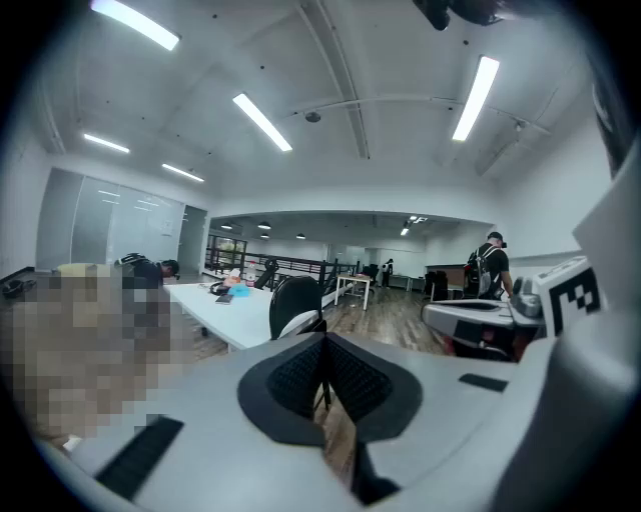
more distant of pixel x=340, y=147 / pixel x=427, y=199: pixel x=340, y=147
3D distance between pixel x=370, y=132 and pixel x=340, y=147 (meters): 0.8
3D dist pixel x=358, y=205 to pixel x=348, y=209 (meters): 0.2
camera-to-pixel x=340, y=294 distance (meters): 4.6
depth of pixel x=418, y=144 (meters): 2.3
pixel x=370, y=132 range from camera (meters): 2.3
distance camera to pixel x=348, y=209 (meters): 3.1
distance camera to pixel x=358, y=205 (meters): 3.0
